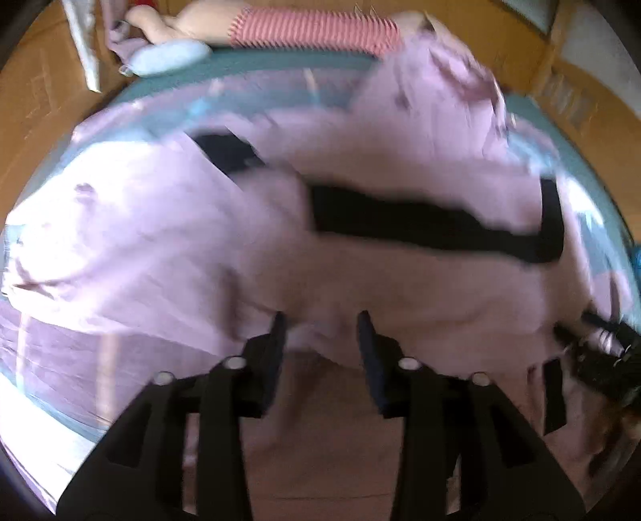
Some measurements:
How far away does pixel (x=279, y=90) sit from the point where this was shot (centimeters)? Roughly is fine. Its depth is about 38 cm.
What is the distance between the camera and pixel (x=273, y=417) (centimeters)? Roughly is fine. That's 11 cm.
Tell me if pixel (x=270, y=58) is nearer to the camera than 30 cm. No
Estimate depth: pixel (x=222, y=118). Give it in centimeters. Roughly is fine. Looks like 24 cm.
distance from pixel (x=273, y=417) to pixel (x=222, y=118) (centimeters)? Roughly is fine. Roughly 30 cm in a straight line.
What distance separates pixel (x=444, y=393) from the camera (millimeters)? Pixel (x=444, y=393) sits about 63 mm away.
